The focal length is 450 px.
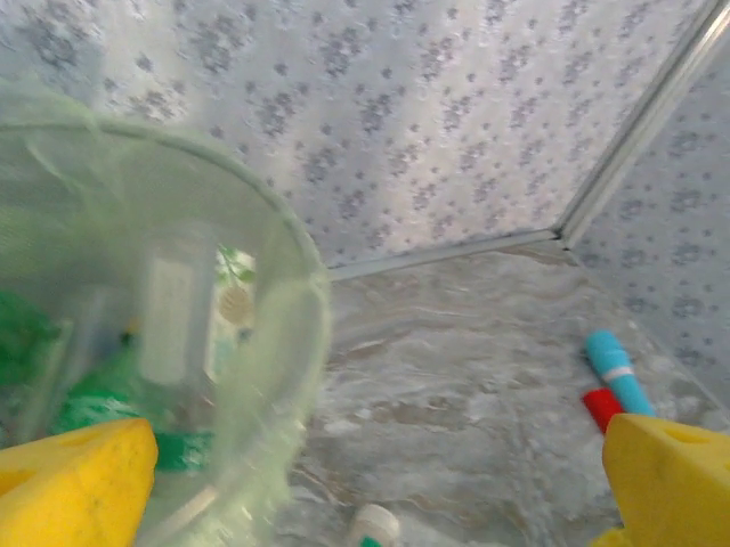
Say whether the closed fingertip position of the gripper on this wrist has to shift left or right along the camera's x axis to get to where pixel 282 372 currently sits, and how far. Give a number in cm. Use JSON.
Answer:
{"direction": "left", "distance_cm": 3.9}

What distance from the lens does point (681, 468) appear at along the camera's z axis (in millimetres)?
70

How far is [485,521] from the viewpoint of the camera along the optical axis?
0.44 metres

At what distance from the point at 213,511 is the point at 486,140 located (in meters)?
0.58

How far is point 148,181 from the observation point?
0.29 m

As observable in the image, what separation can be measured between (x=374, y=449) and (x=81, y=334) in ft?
0.98

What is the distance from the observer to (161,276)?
0.897ft

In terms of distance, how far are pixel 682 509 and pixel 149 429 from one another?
98mm

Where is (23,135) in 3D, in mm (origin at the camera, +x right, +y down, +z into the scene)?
(-207, -83, 263)

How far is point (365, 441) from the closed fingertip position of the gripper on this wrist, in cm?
40.6

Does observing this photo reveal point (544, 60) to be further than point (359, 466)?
Yes

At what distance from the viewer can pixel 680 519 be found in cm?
7.1

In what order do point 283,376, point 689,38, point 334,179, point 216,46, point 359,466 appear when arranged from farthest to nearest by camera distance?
point 689,38
point 334,179
point 359,466
point 216,46
point 283,376

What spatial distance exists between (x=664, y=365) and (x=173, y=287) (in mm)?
695

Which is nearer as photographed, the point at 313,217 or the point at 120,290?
the point at 120,290

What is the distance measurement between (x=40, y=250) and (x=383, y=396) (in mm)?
357

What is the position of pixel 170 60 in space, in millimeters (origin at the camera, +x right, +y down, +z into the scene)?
(-166, -177, 368)

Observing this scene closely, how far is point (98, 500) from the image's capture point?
0.252 ft

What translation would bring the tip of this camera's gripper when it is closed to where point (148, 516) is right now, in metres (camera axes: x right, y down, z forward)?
(-0.072, 0.043, 0.048)

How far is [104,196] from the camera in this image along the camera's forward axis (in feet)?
0.98

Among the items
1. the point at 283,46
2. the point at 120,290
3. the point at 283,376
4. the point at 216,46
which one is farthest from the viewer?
the point at 283,46

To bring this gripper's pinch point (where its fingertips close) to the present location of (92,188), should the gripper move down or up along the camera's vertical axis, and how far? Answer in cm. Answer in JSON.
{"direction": "up", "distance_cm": 9.2}

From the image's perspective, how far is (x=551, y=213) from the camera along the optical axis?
0.84m

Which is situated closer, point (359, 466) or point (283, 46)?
point (283, 46)

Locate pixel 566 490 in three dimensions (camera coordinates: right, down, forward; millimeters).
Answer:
(215, 238, 487)

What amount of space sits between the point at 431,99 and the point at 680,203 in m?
0.47

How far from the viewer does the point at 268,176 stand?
1.626 feet
